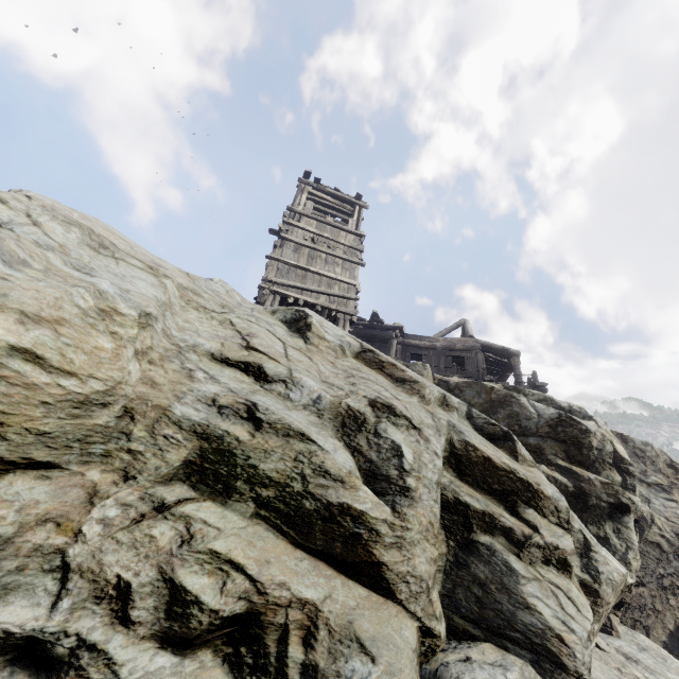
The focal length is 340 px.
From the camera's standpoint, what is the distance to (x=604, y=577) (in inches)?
171

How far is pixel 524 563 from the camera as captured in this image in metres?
3.78

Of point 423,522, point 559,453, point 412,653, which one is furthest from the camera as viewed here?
point 559,453

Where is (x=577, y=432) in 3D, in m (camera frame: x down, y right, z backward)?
(1.76, 4.52, -6.45)

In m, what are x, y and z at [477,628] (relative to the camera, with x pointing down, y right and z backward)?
(2.86, 1.37, -3.36)

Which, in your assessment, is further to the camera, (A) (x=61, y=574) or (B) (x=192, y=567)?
(B) (x=192, y=567)

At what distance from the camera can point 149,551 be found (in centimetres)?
204

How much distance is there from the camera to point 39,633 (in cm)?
168

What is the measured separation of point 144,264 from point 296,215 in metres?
11.5

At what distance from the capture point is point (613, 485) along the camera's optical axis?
231 inches

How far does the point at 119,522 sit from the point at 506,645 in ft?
11.9

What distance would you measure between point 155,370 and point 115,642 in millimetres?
1613

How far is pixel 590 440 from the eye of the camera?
252 inches

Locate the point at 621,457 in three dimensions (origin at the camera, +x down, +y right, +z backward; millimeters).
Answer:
(2293, 5461, -6582)

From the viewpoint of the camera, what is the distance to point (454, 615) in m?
3.47

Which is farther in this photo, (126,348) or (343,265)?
(343,265)

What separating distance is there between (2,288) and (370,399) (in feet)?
9.51

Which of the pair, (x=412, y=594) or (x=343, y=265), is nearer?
(x=412, y=594)

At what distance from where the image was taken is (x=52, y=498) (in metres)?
1.91

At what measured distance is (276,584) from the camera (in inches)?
87.0

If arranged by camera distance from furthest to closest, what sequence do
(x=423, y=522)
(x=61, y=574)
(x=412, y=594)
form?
(x=423, y=522) > (x=412, y=594) > (x=61, y=574)

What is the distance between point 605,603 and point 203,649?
16.5 ft

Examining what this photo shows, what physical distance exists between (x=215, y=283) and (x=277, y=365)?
7.15ft
